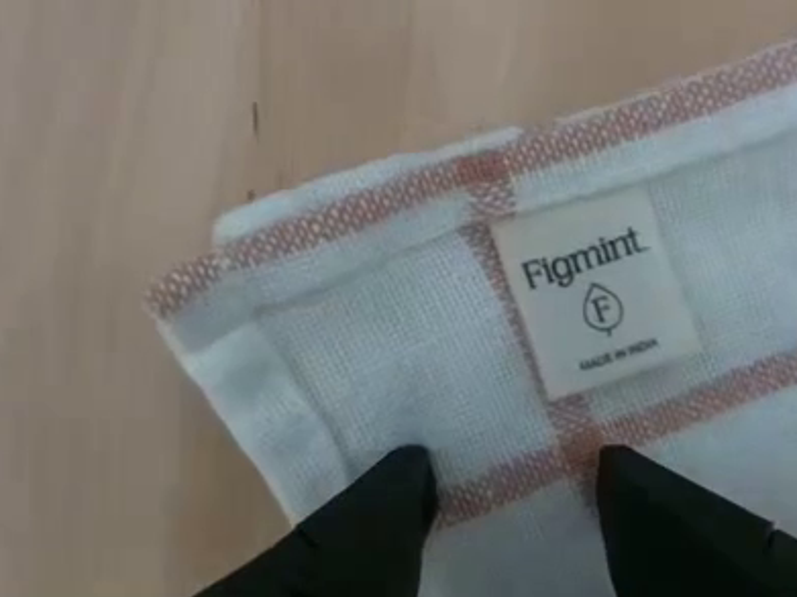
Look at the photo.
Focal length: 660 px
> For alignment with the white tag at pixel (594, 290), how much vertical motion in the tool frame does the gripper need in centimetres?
3.0 centimeters up in the tool frame.
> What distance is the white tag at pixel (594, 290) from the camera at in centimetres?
It's roughly 11.0 centimeters from the lens.
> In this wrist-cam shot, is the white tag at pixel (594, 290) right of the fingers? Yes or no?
yes
